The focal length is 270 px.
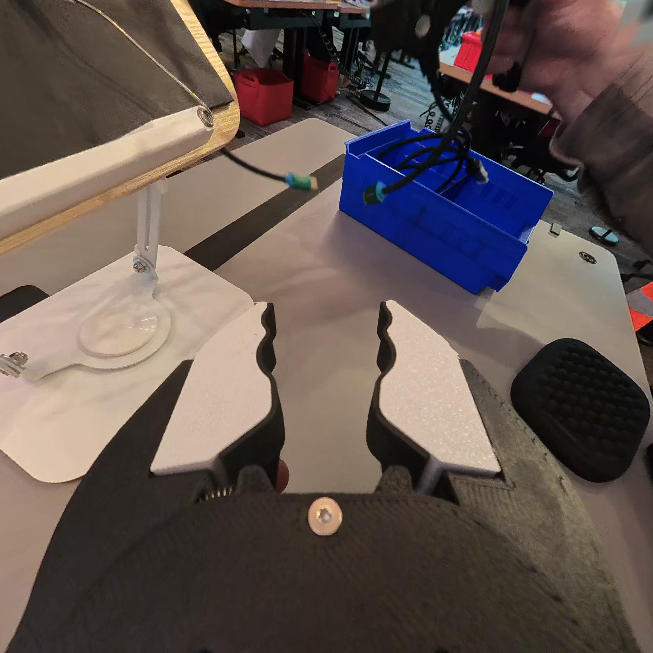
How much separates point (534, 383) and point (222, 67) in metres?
0.436

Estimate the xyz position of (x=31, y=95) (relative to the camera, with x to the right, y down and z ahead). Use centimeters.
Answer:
(-13.9, -10.9, 12.9)

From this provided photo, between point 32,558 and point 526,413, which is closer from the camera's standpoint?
point 32,558

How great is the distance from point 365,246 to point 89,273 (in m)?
0.352

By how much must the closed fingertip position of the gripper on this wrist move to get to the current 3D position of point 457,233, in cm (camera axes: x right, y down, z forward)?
(17.4, -11.4, 22.1)

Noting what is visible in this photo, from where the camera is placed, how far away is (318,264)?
15.17 inches

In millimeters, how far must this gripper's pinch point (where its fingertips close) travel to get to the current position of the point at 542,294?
473

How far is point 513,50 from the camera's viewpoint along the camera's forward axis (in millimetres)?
288

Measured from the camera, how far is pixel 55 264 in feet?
0.986

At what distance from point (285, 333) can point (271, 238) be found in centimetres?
16.3

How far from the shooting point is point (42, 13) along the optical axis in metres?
0.136

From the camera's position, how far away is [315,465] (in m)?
0.239

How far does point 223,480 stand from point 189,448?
11mm

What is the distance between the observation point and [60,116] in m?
0.136

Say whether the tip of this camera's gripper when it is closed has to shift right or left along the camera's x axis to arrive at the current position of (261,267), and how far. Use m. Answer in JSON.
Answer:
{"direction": "left", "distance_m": 0.086}

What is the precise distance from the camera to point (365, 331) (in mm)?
333

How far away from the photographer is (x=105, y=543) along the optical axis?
0.160 ft

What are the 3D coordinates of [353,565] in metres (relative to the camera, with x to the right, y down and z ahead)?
(0.004, 0.038, 0.043)

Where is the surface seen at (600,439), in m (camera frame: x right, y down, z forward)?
(0.289, 0.119, 0.289)

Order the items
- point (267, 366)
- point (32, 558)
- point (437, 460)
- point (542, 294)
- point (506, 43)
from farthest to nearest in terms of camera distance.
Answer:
point (542, 294) > point (506, 43) > point (32, 558) > point (267, 366) > point (437, 460)

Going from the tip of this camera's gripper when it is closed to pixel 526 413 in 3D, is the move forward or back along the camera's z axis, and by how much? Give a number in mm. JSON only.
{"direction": "forward", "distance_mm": 160}

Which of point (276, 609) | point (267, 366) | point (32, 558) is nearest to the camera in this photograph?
point (276, 609)

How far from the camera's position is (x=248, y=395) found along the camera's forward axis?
7.7 cm

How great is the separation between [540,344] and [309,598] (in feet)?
1.494

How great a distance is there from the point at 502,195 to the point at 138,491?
60.7 cm

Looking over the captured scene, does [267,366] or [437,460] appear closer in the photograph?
[437,460]

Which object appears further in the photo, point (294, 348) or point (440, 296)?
point (440, 296)
